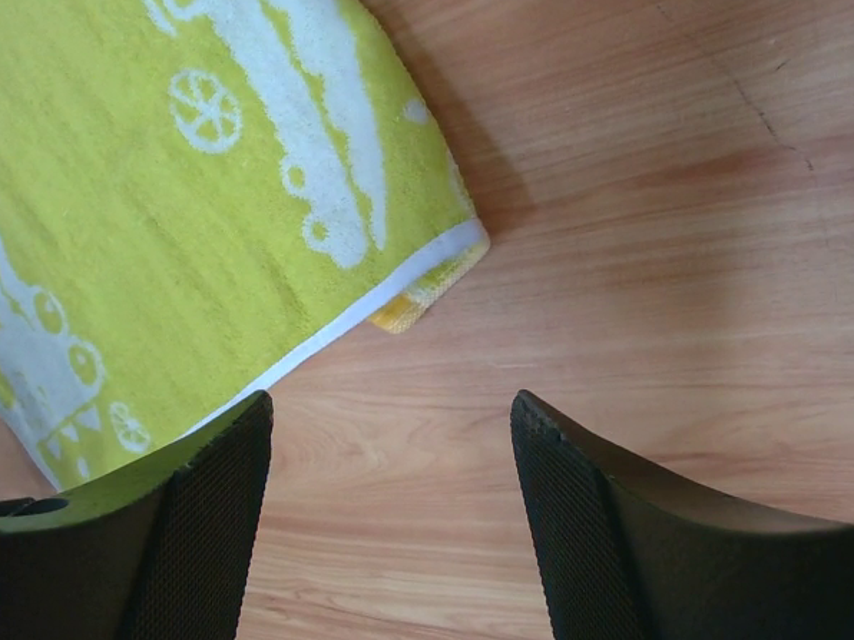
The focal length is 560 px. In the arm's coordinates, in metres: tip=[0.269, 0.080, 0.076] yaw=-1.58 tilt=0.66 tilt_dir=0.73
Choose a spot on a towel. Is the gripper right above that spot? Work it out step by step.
Towel: pixel (199, 179)
Spot straight below the gripper: (475, 324)
Gap right in the picture: about -0.123 m
Gap up in the picture: about 0.044 m
Picture right, in the arm's axes = (cos(yaw), sin(yaw)) = (cos(-1.58), sin(-1.58)) = (-0.009, -1.000)
Picture up, in the arm's axes = (-sin(yaw), cos(yaw)) = (1.000, -0.009)
Move = gap right * picture right + gap up * picture up = -0.123 * (-0.009, -1.000) + 0.044 * (1.000, -0.009) = (0.045, 0.123) m
Goal = tip + move = (0.269, 0.080) + (0.045, 0.123) = (0.314, 0.203) m
Length of the move = sqrt(0.045^2 + 0.123^2) = 0.131 m
Lined up (within 0.02 m)? 0.131 >= 0.02, so no
